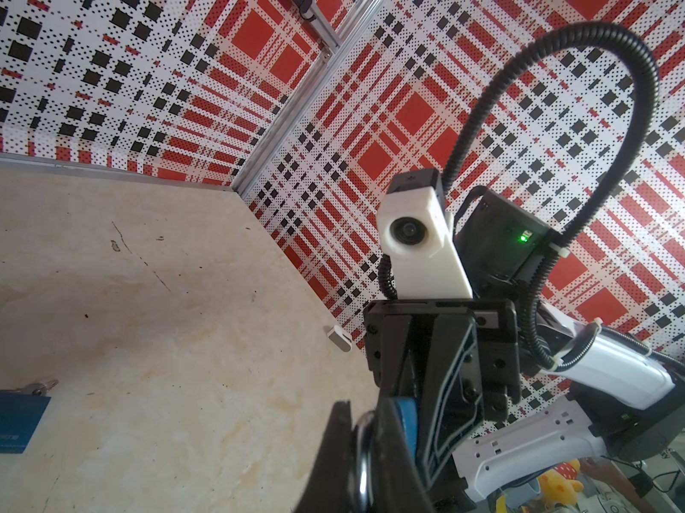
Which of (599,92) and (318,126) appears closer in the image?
(599,92)

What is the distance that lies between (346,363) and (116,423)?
0.43 m

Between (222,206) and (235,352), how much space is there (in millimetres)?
390

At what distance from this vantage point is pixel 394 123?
71.2 centimetres

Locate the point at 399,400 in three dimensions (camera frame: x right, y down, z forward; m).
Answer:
(0.027, 0.061, 0.130)

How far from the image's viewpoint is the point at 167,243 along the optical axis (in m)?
0.55

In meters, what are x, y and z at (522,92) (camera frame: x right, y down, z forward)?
(0.393, -0.333, 0.600)

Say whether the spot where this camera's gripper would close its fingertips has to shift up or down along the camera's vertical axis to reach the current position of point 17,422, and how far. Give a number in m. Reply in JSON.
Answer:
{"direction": "down", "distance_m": 0.087}

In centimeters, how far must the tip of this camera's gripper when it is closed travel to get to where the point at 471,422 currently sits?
10.2

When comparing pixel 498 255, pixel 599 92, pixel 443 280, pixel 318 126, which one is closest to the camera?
pixel 443 280

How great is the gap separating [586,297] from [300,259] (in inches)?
27.91

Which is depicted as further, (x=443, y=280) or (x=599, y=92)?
(x=599, y=92)

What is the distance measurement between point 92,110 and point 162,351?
0.41 m

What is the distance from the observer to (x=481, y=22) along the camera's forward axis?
0.61m

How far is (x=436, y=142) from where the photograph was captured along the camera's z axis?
679 mm

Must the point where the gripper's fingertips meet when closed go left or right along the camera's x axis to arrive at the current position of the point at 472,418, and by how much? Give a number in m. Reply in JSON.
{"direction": "right", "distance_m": 0.068}

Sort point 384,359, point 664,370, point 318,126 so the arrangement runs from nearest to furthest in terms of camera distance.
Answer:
1. point 384,359
2. point 664,370
3. point 318,126

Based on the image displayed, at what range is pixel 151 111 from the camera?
1.912ft

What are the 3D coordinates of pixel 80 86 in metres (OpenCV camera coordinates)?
(-0.412, -0.251, 0.486)

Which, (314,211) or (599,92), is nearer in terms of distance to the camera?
(599,92)

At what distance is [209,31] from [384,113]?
394mm

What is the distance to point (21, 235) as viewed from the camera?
0.40 meters

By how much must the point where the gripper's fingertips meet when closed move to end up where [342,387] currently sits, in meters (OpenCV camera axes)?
(-0.003, 0.206, 0.512)

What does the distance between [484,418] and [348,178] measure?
0.67m

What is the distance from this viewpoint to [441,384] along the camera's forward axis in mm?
141

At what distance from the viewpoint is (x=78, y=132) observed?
1.755ft

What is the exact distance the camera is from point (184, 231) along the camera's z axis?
0.60m
